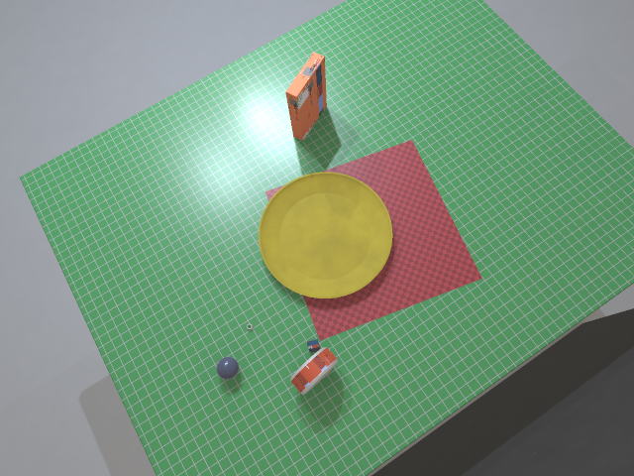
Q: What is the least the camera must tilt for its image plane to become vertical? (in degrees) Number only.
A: 71
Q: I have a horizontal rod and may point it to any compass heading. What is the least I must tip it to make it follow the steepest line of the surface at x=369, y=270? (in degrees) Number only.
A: 24
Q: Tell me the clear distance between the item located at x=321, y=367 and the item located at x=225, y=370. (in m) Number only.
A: 0.099
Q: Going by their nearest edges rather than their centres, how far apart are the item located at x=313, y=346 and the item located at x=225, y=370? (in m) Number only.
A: 0.129
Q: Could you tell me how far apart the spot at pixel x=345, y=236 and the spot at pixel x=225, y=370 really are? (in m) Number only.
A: 0.336
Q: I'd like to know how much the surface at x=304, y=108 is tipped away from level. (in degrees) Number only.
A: 90
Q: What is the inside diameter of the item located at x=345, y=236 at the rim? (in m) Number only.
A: 0.256
